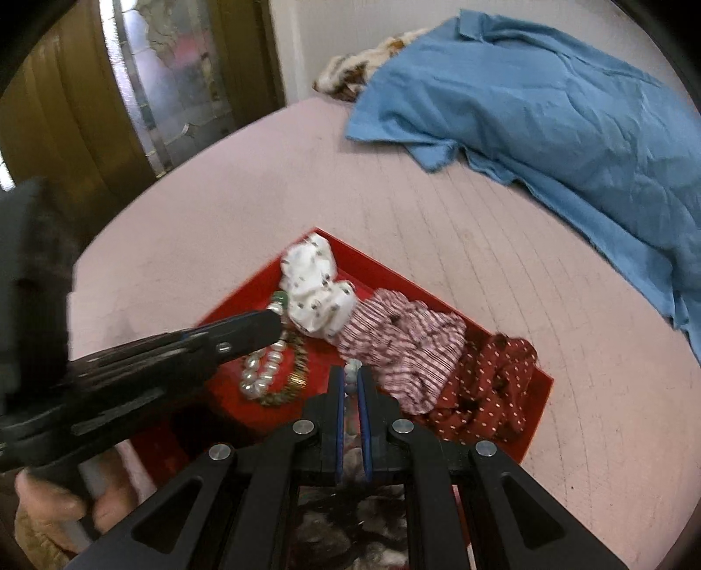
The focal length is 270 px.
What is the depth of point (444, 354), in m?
0.153
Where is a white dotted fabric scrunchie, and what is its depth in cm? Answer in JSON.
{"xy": [320, 307], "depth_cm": 16.7}
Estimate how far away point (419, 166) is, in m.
0.352
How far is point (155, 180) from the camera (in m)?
0.653
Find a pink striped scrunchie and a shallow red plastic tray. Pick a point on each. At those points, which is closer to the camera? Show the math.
Pink striped scrunchie: pixel (412, 345), depth ≈ 15.8 cm
Shallow red plastic tray: pixel (159, 452), depth ≈ 13.6 cm
Compare the depths: 13.6 < 15.8
Closer to the camera: shallow red plastic tray
